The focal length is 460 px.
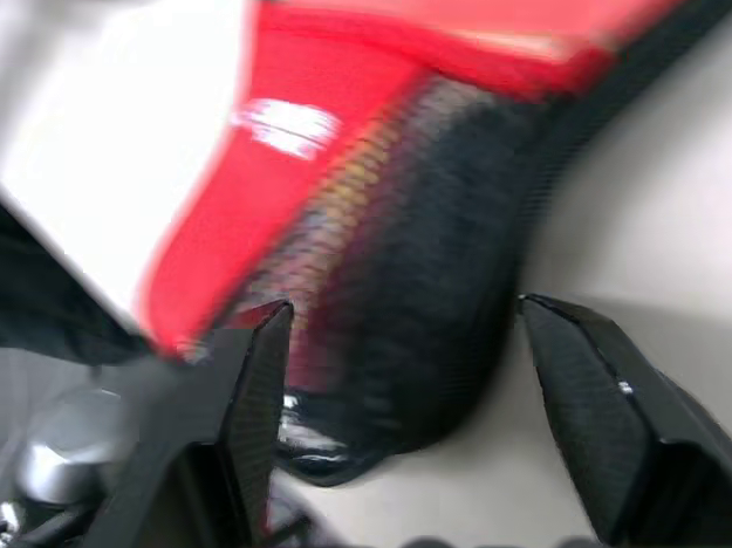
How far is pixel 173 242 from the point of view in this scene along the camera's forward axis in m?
0.168

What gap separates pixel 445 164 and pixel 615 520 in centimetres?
8.2

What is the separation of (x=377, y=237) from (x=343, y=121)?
0.040 m

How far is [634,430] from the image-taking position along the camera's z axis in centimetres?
6.4

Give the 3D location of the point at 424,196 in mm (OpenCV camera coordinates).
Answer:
(15, -20, 117)

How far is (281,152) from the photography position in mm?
148

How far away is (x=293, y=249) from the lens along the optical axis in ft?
0.443

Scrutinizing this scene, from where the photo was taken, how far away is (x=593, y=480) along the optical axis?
0.073m

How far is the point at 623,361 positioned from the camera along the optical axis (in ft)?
0.233

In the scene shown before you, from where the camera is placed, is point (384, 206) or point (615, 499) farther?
point (384, 206)

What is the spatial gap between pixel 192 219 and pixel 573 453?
139mm

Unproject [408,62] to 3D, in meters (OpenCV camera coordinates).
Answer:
(0.012, -0.060, 0.130)

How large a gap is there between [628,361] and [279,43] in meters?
0.143

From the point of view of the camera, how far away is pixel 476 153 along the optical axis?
113 millimetres

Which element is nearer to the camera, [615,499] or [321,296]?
[615,499]

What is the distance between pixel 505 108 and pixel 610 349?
0.213 feet

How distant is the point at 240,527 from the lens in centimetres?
6.6

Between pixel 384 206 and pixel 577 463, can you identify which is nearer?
pixel 577 463

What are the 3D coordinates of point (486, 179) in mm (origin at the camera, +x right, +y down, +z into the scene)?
(29, -23, 111)

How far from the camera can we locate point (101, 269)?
226 mm
